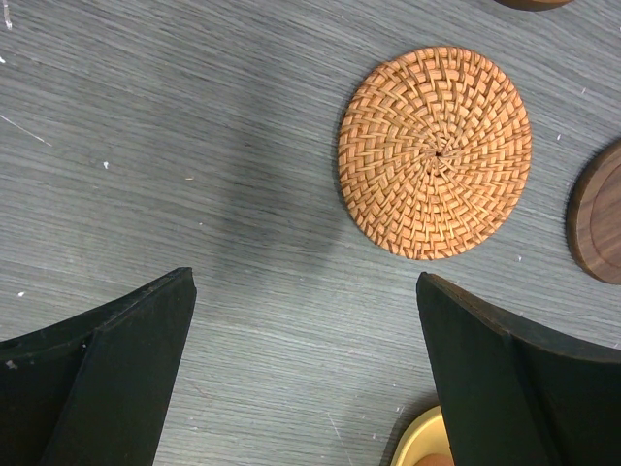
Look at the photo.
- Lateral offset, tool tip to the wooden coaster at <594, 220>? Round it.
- right by 0.17m
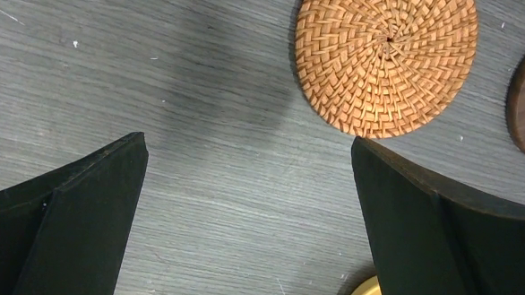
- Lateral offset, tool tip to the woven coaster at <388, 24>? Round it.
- right by 0.07m
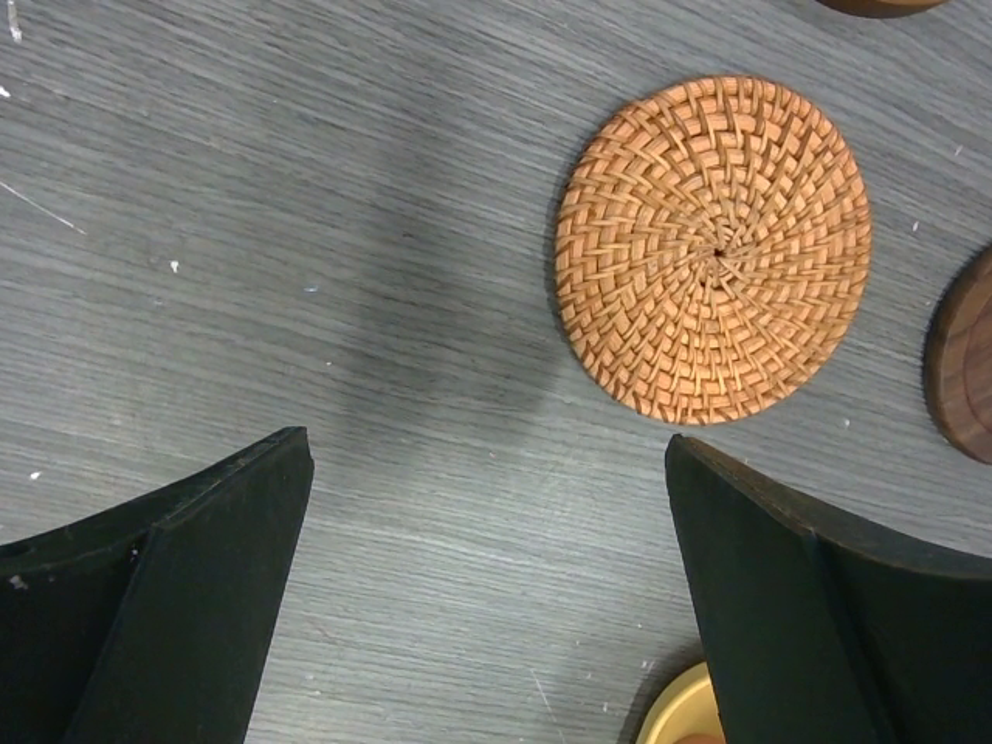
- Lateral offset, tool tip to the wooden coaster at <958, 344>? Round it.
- right by 0.16m
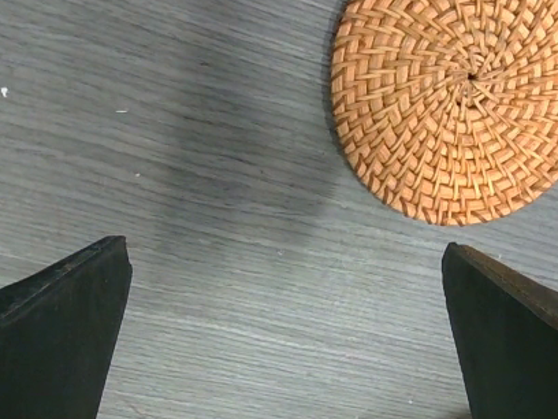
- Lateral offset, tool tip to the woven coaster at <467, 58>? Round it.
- right by 0.06m
